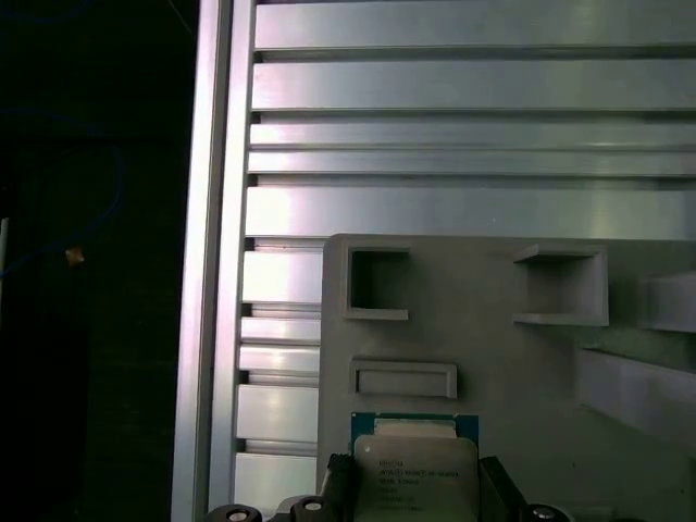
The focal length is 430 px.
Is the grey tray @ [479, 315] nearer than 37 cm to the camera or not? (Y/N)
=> Y
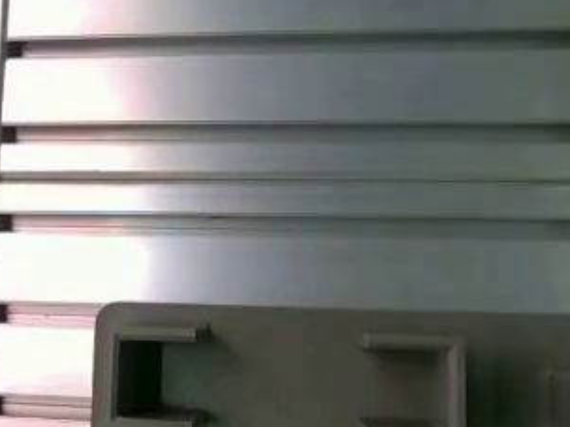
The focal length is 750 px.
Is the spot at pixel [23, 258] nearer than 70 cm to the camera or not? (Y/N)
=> Y
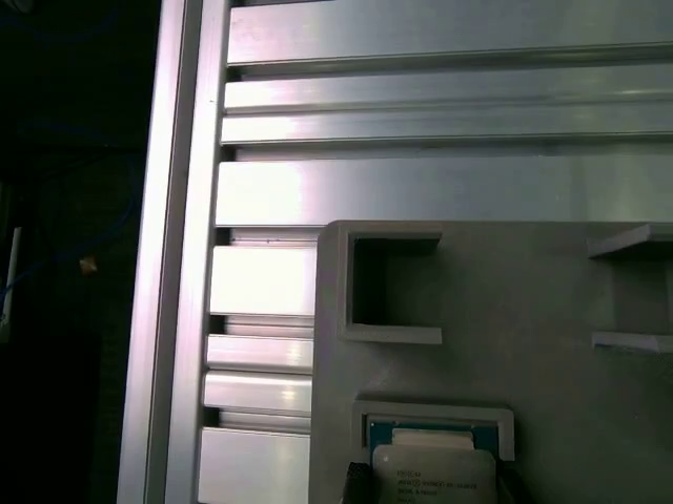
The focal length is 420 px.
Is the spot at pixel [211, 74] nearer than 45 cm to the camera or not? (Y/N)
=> Y
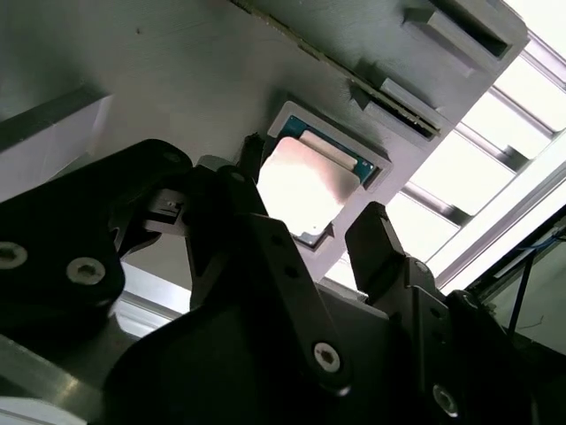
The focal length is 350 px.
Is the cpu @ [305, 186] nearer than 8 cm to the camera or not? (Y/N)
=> N
